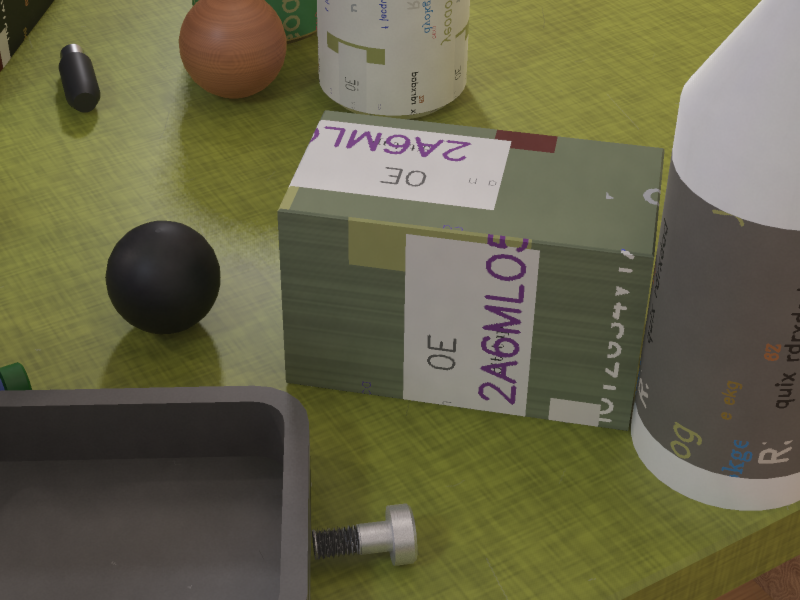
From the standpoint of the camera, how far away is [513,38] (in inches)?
29.02

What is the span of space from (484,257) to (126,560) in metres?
0.151

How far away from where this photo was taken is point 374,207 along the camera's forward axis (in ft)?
1.567

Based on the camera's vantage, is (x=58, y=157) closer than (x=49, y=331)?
No

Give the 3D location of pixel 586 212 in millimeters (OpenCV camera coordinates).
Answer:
(62, -29, 477)

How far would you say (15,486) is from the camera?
1.566 ft

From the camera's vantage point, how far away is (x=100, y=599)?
1.443 feet

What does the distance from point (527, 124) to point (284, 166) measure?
118 millimetres

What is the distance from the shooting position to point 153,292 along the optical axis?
518 millimetres

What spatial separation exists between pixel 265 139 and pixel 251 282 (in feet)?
0.355

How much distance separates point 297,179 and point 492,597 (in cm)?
15.5

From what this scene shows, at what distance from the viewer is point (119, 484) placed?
0.479 metres

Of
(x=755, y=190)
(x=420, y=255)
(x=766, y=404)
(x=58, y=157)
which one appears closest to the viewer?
(x=755, y=190)

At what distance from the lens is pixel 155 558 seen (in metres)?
0.453

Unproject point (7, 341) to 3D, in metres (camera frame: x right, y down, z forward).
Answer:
(-0.149, 0.016, 0.541)

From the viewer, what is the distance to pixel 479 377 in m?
0.504

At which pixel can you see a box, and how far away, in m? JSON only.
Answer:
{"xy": [469, 267], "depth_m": 0.475}

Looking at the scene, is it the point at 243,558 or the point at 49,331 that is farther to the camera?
the point at 49,331
